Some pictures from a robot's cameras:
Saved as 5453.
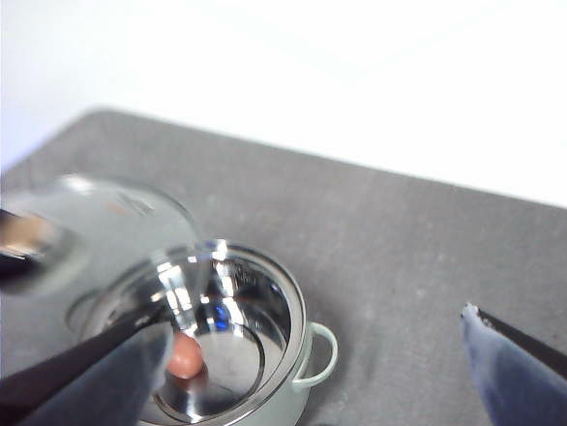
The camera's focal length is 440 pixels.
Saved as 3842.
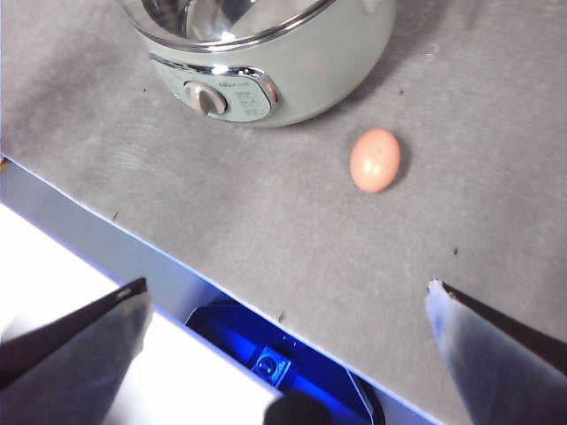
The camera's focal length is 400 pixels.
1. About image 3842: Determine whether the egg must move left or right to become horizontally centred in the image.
left
